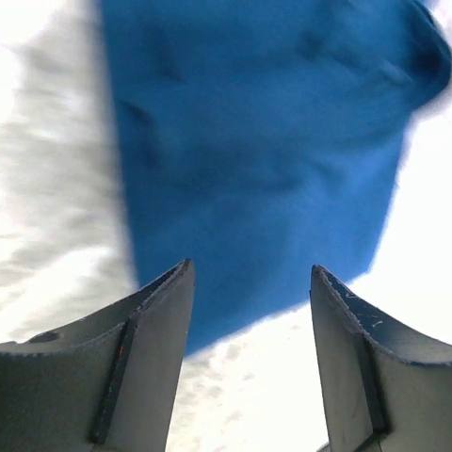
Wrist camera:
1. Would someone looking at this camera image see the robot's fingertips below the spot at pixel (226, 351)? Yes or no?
No
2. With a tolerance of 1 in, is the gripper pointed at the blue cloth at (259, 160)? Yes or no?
Yes
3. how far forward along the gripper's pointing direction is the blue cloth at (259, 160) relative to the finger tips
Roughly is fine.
9 cm
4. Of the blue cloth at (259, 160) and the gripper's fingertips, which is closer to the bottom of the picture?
The gripper's fingertips
